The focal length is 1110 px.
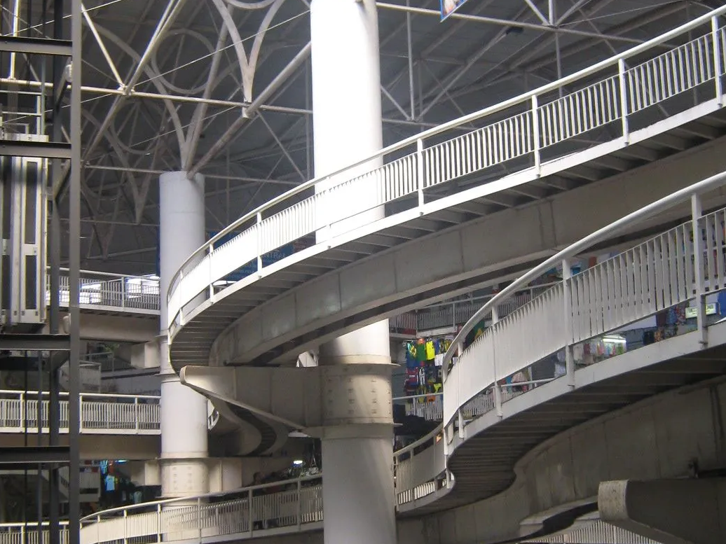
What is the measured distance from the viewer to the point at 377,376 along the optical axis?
28.5m

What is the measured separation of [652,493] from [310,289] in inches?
479

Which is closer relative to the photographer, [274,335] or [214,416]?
[274,335]

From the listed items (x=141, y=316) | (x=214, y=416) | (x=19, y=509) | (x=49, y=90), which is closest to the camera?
(x=49, y=90)

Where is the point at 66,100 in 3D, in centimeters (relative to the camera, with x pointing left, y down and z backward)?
(869, -503, -3228)

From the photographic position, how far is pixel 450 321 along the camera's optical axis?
165 ft

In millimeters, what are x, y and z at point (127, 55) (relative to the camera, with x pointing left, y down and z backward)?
(9373, -8632, -43961)

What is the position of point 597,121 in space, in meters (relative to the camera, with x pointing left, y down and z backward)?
(-3.56, -2.29, -16.83)

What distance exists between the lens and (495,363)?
15.6 m

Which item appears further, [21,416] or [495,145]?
[21,416]

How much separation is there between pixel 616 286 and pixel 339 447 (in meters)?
16.9

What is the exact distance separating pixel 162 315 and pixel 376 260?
2369cm

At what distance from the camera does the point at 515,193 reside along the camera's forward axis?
1900 cm

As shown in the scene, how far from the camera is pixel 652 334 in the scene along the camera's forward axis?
27.5 metres

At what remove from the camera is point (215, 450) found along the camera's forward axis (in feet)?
149

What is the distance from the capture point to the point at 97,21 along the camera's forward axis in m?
38.8

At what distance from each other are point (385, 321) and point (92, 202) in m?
33.7

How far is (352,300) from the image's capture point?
23.0m

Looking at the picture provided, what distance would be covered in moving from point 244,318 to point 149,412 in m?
19.4

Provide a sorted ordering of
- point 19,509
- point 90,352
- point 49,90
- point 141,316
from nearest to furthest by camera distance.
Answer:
point 49,90
point 141,316
point 19,509
point 90,352

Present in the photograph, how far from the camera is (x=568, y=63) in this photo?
46551 mm

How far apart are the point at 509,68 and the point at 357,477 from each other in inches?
916

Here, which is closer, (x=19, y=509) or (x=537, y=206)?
(x=537, y=206)
